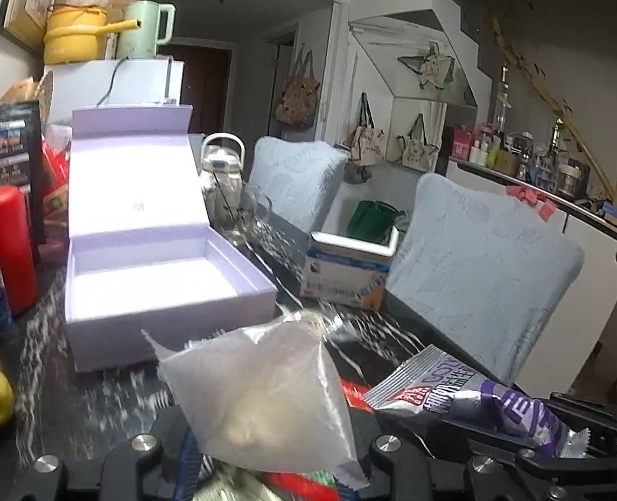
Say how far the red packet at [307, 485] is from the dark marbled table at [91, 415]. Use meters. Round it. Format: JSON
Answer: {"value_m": 0.18}
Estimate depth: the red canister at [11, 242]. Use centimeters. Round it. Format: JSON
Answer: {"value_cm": 27}
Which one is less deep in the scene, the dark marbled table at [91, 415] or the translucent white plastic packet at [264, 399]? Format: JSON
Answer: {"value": "translucent white plastic packet"}
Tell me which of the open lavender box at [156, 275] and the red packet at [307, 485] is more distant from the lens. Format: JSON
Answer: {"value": "open lavender box"}
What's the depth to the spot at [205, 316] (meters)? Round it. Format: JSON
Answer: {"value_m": 0.31}
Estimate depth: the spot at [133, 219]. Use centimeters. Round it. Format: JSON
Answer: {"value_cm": 45}
